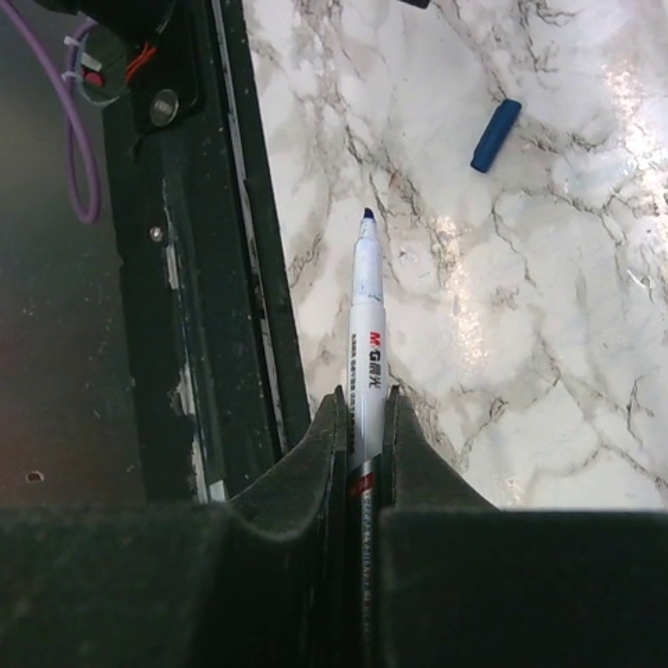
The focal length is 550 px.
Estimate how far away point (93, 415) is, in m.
0.45
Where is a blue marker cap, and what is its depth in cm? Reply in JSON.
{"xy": [501, 121], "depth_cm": 30.8}
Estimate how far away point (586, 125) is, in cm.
29.6
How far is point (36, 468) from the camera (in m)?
0.47
